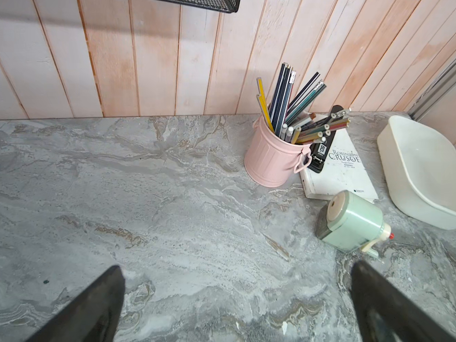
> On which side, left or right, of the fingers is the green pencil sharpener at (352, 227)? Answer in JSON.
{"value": "right"}
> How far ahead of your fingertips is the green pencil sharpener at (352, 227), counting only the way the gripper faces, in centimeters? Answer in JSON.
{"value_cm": 17.3}
